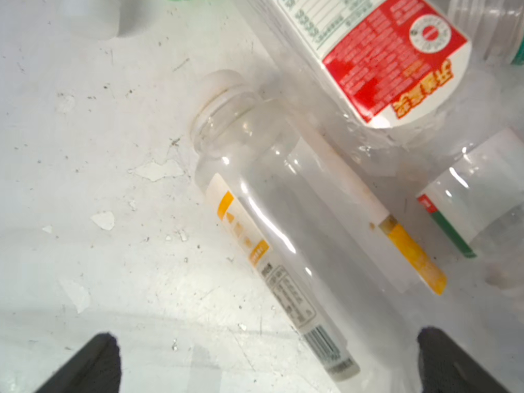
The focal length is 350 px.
In this photo, the way the white cap at 89,2 must go, left or right, to reach the red-and-white label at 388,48 is right.
Distance to the camera of the white cap at 89,2, compared with the red-and-white label: farther.
